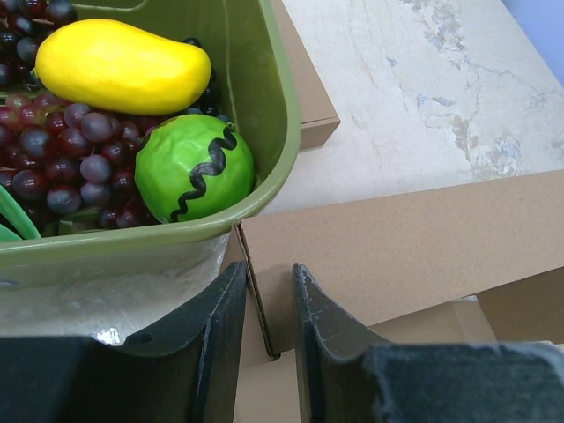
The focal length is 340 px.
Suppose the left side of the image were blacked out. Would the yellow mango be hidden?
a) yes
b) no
a
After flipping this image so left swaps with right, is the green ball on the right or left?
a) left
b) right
b
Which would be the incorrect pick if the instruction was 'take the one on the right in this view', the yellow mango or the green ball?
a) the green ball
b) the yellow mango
b
